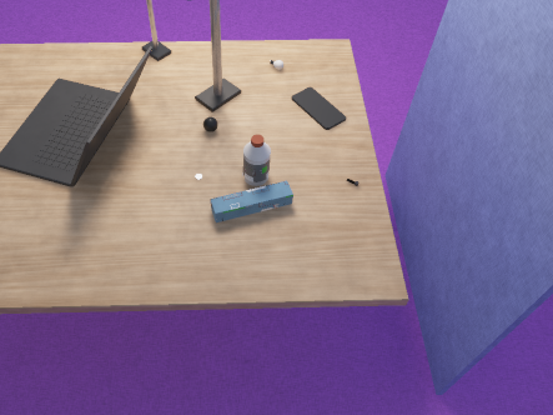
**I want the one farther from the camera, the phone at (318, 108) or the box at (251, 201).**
The phone.

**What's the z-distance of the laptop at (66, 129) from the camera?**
1.37 m.

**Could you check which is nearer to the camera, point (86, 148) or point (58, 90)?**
Point (86, 148).

